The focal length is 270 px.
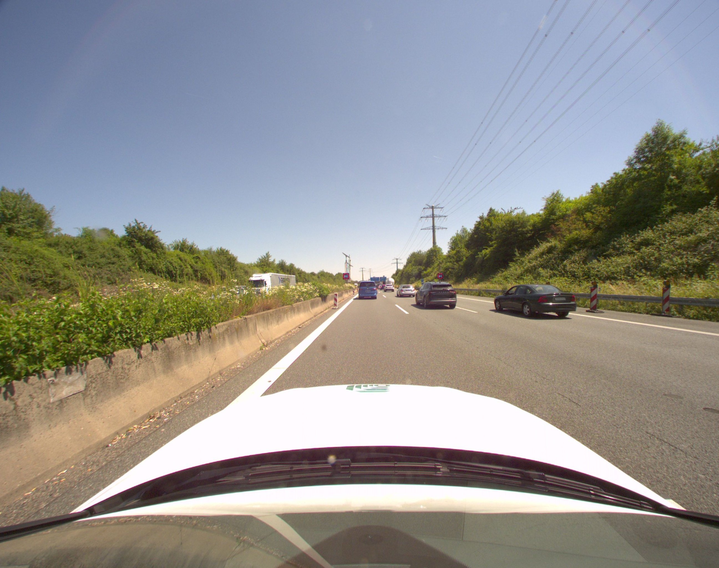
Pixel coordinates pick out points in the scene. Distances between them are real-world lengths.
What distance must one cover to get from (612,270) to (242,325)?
23.3 meters

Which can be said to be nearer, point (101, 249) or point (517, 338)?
point (517, 338)

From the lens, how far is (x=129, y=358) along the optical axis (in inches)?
122

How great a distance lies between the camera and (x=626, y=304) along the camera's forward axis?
13204 mm

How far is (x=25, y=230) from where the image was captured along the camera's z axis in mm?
23492

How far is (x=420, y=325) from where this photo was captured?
32.2 feet

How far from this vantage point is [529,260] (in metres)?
30.4

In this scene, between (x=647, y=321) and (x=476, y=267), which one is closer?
(x=647, y=321)

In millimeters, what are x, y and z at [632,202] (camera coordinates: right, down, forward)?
(22370, -6613, 22499)

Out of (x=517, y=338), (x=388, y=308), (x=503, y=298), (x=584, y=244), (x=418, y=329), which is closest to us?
(x=517, y=338)

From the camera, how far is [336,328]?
9360 millimetres

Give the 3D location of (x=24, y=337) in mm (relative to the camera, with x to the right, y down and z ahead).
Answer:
(-2815, 449, 2227)

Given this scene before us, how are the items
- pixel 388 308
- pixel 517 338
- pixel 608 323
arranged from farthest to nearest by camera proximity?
pixel 388 308, pixel 608 323, pixel 517 338

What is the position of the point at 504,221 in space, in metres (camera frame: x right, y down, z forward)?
(20.44, -8.76, 39.18)

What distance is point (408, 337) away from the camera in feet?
24.3

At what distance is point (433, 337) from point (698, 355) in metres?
5.16

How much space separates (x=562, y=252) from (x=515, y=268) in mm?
5901

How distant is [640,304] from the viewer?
12.9 meters

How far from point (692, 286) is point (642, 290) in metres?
2.75

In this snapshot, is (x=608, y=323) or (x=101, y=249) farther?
(x=101, y=249)

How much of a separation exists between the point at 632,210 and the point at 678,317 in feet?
54.5

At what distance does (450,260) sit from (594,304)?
5170 centimetres

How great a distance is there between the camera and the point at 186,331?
4.21 metres
